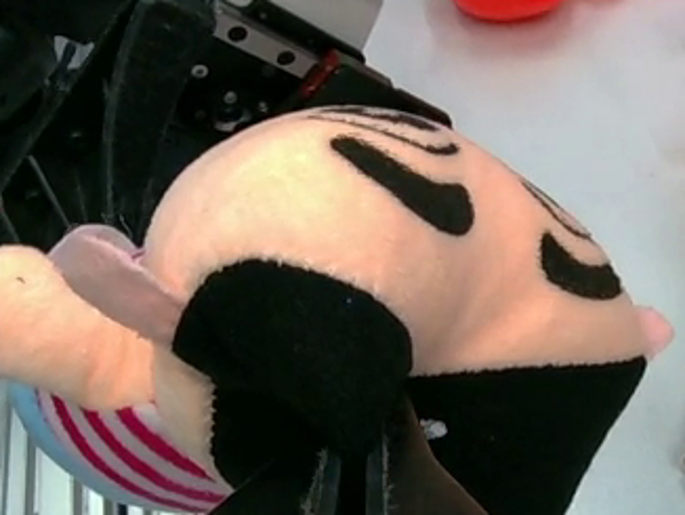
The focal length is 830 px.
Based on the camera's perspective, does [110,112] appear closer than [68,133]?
Yes

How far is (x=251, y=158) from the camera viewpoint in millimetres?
128

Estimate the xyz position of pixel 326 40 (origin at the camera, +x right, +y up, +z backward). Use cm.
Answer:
(-0.5, 7.4, -29.0)

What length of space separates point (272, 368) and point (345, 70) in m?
0.19

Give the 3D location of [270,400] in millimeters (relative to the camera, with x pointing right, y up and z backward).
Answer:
(-11, -21, -124)

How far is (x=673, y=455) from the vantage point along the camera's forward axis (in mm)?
440

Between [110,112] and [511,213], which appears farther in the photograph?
[110,112]

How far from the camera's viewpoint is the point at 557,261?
0.15 m

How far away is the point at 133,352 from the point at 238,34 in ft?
0.48

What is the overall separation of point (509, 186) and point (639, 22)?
556 millimetres

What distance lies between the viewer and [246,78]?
11.63 inches

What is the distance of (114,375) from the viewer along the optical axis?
0.517ft

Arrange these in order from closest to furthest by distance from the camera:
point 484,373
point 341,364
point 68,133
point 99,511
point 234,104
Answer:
point 341,364 < point 484,373 < point 68,133 < point 234,104 < point 99,511

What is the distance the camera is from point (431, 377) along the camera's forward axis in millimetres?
133

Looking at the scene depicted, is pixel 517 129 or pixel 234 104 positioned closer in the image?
pixel 234 104

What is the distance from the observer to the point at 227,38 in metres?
0.27

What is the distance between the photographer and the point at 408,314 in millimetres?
123

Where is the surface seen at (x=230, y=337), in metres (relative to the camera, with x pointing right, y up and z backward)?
(-0.016, -0.011, -0.119)

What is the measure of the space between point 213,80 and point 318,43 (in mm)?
38

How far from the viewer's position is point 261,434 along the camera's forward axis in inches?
5.04

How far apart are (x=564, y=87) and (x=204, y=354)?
54.2 cm

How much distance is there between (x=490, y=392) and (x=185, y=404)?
50mm

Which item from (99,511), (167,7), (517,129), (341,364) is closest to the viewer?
(341,364)
